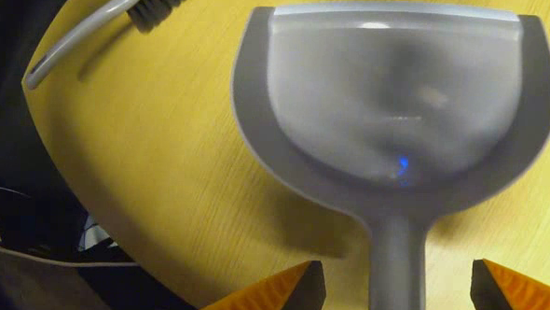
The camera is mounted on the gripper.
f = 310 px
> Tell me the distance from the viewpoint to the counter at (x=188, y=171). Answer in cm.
About 22.4 cm from the camera.
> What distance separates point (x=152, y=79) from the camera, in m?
0.248 m or so.
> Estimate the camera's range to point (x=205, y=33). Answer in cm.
23.4 cm or so.
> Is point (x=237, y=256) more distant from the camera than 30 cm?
Nope
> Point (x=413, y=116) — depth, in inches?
About 6.0 in.
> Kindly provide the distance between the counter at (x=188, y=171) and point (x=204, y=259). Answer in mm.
Roughly 74 mm in a straight line.
